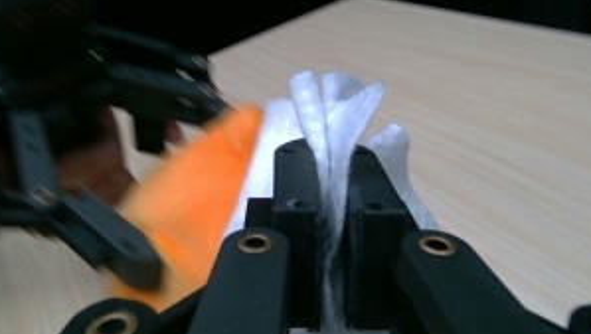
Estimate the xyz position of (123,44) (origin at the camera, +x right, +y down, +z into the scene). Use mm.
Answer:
(-83, -59, 200)

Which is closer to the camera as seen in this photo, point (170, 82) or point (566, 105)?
point (170, 82)

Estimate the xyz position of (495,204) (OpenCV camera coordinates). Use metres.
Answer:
(0.130, 0.024, 0.286)

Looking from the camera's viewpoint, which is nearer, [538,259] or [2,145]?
[2,145]

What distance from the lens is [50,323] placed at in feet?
0.879

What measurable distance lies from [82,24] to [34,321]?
19.4cm

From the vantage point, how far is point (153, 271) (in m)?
0.141

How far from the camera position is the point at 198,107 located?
191mm

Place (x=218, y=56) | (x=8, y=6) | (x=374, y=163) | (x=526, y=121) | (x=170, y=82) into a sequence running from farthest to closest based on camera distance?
(x=218, y=56), (x=526, y=121), (x=170, y=82), (x=8, y=6), (x=374, y=163)

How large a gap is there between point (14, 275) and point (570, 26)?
1.699m

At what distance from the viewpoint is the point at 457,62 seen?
448 mm

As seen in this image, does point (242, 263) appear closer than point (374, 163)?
Yes

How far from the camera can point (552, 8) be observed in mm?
1441

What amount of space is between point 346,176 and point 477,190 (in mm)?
236

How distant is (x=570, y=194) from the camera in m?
0.282

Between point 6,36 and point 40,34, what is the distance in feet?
0.046

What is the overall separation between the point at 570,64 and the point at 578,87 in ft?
0.152

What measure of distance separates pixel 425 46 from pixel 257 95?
201 millimetres

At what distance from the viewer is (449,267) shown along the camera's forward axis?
63 mm

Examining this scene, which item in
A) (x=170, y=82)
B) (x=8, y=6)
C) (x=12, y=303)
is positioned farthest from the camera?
(x=12, y=303)

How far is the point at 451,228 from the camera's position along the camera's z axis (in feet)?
0.906

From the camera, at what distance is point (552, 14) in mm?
1451

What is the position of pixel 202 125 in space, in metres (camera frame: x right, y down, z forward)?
(-0.043, -0.019, 0.194)
